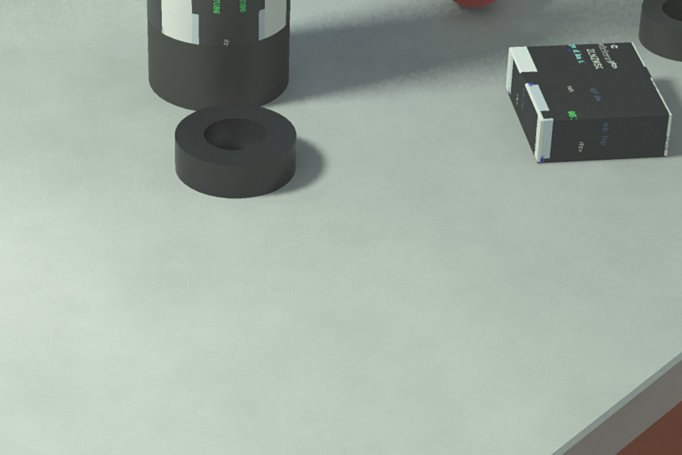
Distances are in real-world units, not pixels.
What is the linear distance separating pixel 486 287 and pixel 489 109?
16.9cm

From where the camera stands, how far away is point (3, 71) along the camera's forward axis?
1.199 meters

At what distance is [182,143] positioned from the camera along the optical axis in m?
1.104

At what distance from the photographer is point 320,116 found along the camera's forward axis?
1.168 metres

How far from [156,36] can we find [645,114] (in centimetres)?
25.8

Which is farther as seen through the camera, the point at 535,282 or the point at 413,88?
the point at 413,88

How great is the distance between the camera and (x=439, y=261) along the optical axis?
1056 mm

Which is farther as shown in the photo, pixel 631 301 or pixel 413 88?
pixel 413 88

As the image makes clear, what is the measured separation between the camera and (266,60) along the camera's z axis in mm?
1163

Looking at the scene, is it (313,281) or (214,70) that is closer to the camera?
(313,281)

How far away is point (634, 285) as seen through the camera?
1.044m

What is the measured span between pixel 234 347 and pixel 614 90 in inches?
10.79

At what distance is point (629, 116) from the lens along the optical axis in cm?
112.6

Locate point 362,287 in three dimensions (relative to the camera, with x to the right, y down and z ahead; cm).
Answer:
(1.0, 2.8, 103.6)

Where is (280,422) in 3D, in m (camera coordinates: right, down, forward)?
(-0.026, 0.083, 0.948)

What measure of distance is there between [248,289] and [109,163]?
0.133 meters

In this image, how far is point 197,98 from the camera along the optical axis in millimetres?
1165
